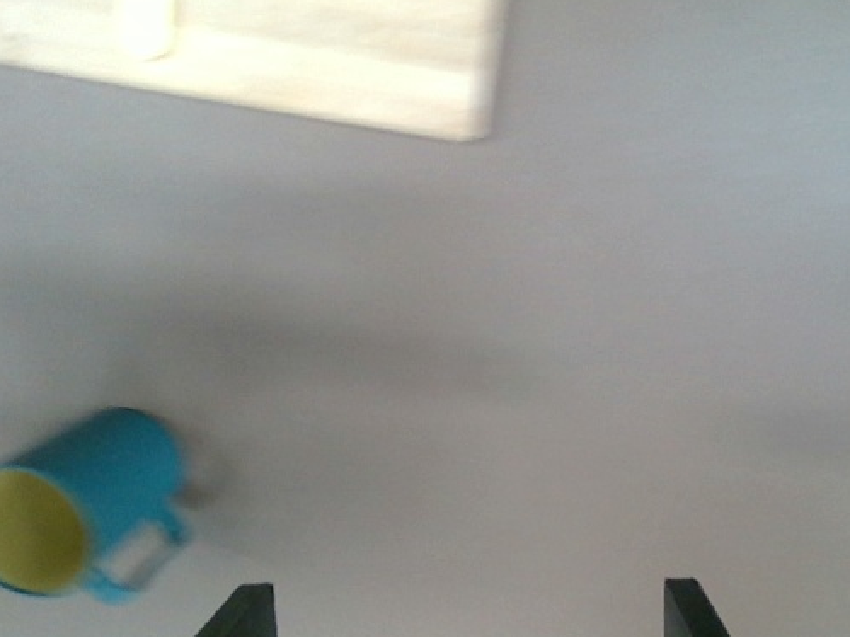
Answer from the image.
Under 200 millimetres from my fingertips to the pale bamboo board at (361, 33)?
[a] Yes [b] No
b
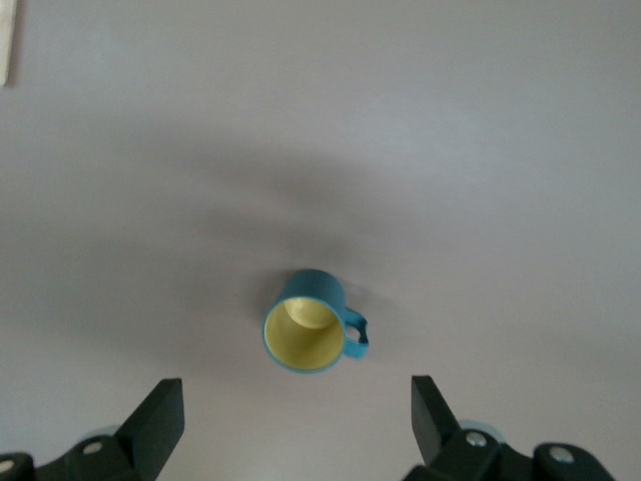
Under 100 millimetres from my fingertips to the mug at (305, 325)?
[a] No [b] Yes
a
